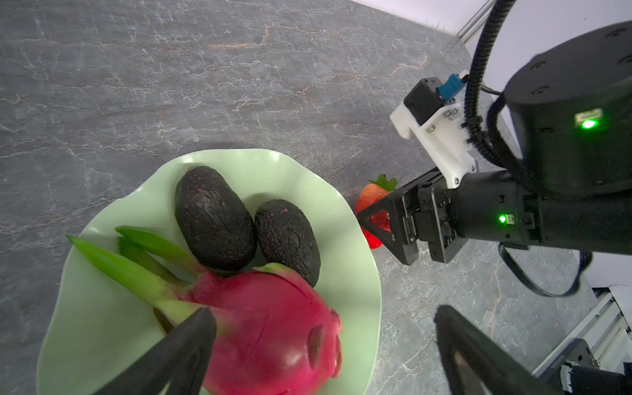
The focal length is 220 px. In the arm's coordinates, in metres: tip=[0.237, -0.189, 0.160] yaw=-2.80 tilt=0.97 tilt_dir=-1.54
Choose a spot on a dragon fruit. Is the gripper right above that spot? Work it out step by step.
Dragon fruit: pixel (274, 325)
Going straight down, the gripper lands at: (281, 317)
Offset right in the image ≈ -0.005 m
Offset up in the image ≈ -0.003 m
Image right, in the arm's axes = (cos(yaw), sin(yaw)) = (cos(-2.80), sin(-2.80)) = (-0.942, -0.335)
Image up, in the arm's axes = (-sin(yaw), cos(yaw)) = (0.335, -0.942)
Move = offset right · image right + offset up · image up = -0.005 · (-0.942, -0.335) + (-0.003) · (0.335, -0.942) = (0.004, 0.005) m
Goal = tip + move = (0.237, -0.189) + (0.004, 0.005) = (0.241, -0.184) m
Distance to move = √(0.004² + 0.005²) = 0.006 m
Lined up (within 0.02 m)? 0.006 < 0.02, so yes
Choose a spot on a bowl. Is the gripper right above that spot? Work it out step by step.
Bowl: pixel (96, 290)
Going straight down, the gripper lands at: (281, 317)
Offset right in the image ≈ -0.110 m
Offset up in the image ≈ 0.016 m
Image right, in the arm's axes = (cos(yaw), sin(yaw)) = (cos(-2.80), sin(-2.80)) = (-0.942, -0.335)
Image up, in the arm's axes = (-sin(yaw), cos(yaw)) = (0.335, -0.942)
Move = offset right · image right + offset up · image up = -0.110 · (-0.942, -0.335) + 0.016 · (0.335, -0.942) = (0.109, 0.022) m
Goal = tip + move = (0.237, -0.189) + (0.109, 0.022) = (0.346, -0.167) m
Distance to move = √(0.109² + 0.022²) = 0.111 m
Lined up (within 0.02 m)? 0.111 ≥ 0.02, so no
